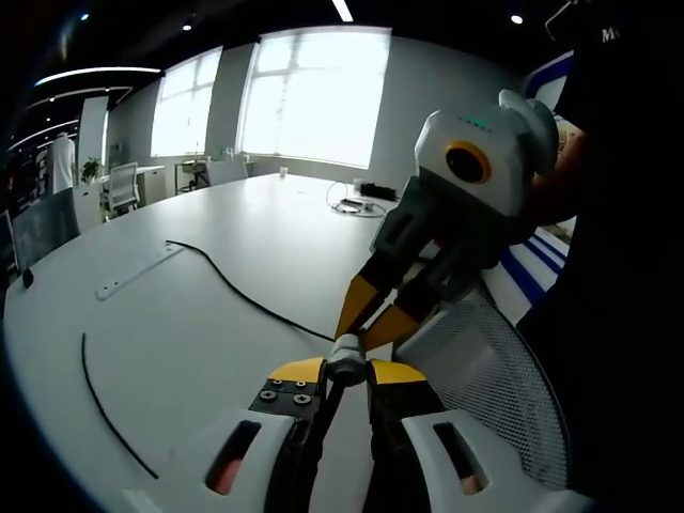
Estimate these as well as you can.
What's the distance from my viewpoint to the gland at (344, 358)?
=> It's 102 mm away.
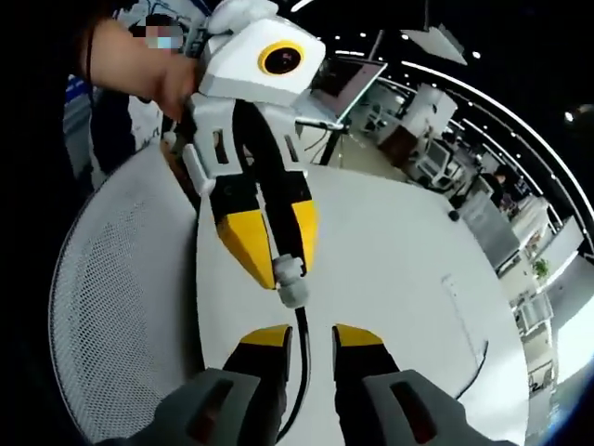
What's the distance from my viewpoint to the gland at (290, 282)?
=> It's 116 mm away.
